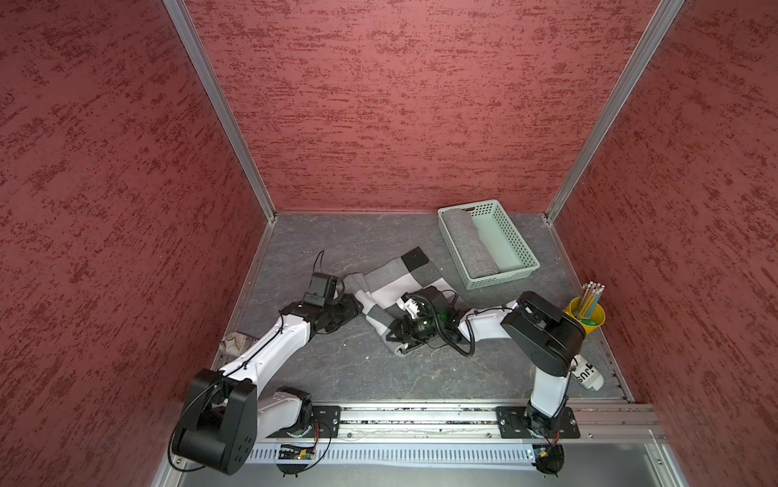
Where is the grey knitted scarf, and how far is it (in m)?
(461, 224), 1.088 m
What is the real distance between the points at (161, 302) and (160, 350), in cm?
11.4
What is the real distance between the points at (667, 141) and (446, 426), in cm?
91.6
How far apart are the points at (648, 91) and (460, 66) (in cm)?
51.4
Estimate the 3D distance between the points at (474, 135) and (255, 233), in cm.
90.1
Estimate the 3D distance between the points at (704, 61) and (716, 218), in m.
0.352
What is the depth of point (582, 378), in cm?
80.5
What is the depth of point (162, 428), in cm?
70.7
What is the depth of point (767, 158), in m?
0.538
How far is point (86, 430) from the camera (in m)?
0.530
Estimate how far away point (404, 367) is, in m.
0.851
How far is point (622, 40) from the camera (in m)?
0.779
